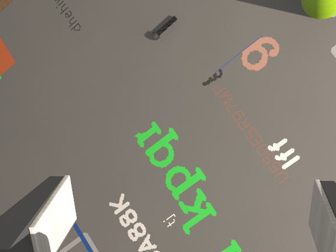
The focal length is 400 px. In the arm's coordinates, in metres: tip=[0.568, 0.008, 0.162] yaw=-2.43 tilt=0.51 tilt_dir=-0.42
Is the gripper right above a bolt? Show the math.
Bolt: pixel (163, 28)
Where the gripper would land: (259, 170)
Gap right in the picture ≈ -0.074 m
Gap up in the picture ≈ 0.104 m
Picture right, in the arm's axes = (cos(yaw), sin(yaw)) = (cos(-2.43), sin(-2.43)) = (-0.757, -0.653)
Picture up, in the arm's axes = (-sin(yaw), cos(yaw)) = (0.653, -0.757)
Move = gap right × picture right + gap up × picture up = -0.074 × (-0.757, -0.653) + 0.104 × (0.653, -0.757) = (0.124, -0.030) m
Goal = tip + move = (0.568, 0.008) + (0.124, -0.030) = (0.692, -0.022) m
Length of the move = √(0.124² + (-0.030)²) = 0.128 m
Lined up (within 0.02 m)? 0.128 ≥ 0.02, so no
